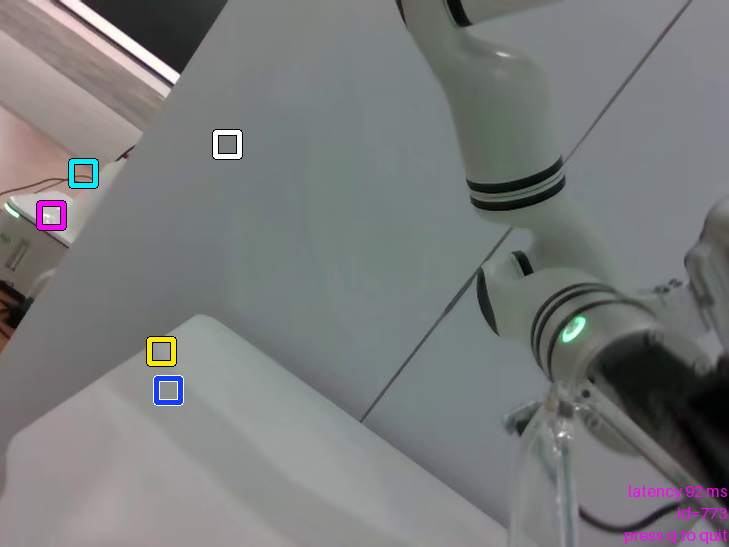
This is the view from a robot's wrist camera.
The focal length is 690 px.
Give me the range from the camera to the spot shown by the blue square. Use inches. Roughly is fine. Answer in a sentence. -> The depth of the spot shown by the blue square is 22 inches.
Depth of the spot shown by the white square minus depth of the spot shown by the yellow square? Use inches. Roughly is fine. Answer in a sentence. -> Along the optical axis, the spot shown by the white square is offset behind the spot shown by the yellow square by 5 inches.
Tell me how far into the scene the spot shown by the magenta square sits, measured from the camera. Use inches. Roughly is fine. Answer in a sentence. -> The spot shown by the magenta square lies at roughly 80 inches from the camera.
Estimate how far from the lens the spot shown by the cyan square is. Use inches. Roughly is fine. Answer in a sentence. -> In camera coordinates, the spot shown by the cyan square has a depth of 128 inches.
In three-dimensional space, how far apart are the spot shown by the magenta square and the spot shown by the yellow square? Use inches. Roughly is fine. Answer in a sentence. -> A string stretched from the spot shown by the magenta square to the spot shown by the yellow square would measure 64 inches.
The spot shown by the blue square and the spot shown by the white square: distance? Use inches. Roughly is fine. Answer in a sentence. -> The segment joining the spot shown by the blue square and the spot shown by the white square has a length of 11 inches.
